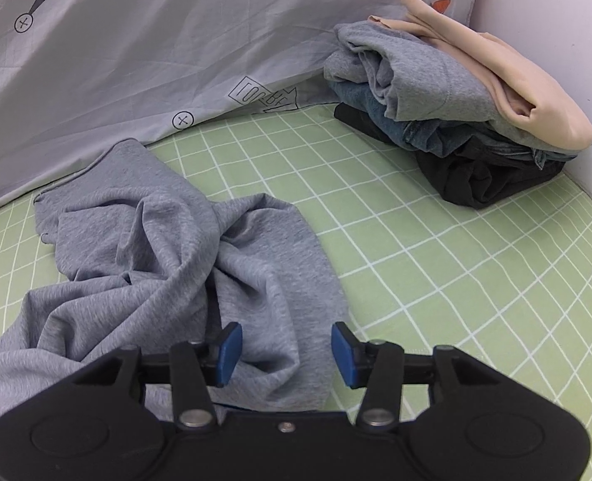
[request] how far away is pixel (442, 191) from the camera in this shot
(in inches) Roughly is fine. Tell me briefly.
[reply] Pixel (442, 191) appears at a camera distance of 12 inches.
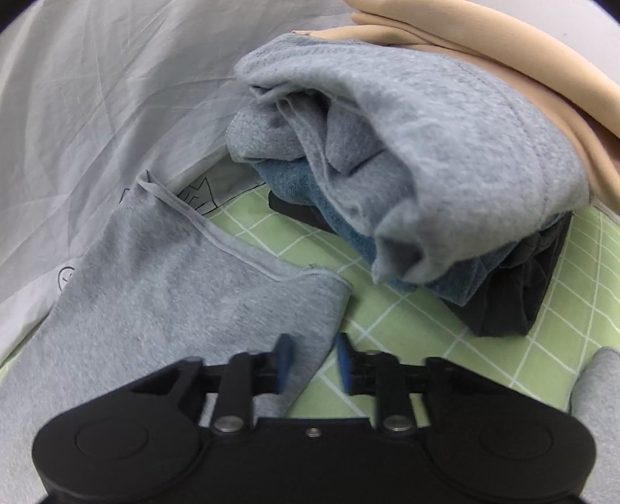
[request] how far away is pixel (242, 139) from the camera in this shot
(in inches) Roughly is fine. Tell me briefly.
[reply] Pixel (242, 139) appears at a camera distance of 6 inches.
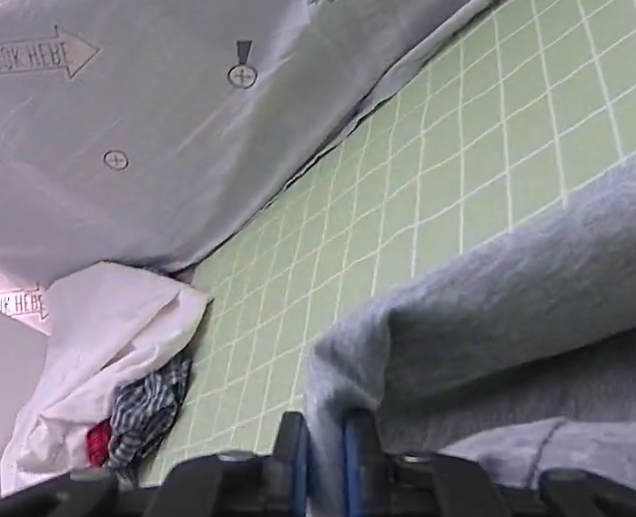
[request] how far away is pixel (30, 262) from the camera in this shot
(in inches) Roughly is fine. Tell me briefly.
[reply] Pixel (30, 262) appears at a camera distance of 37 inches.
